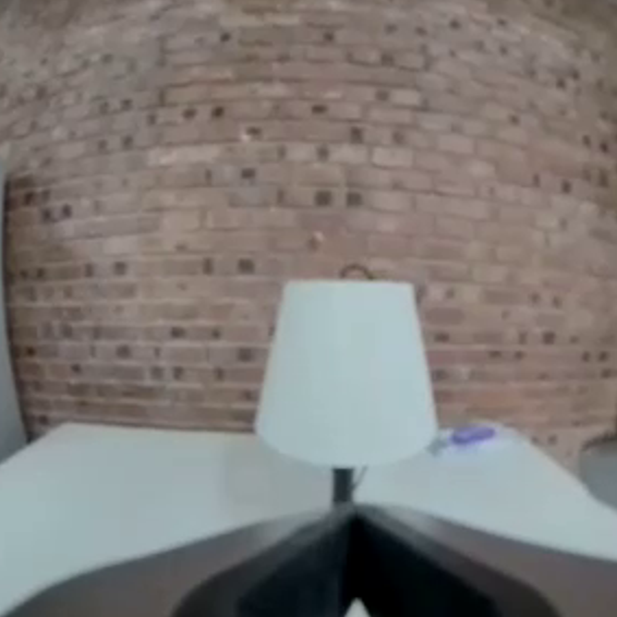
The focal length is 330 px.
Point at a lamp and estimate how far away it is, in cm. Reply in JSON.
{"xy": [345, 369], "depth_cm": 30.6}
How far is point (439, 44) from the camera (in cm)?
72.8
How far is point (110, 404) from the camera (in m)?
0.848
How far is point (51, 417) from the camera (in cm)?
83.8
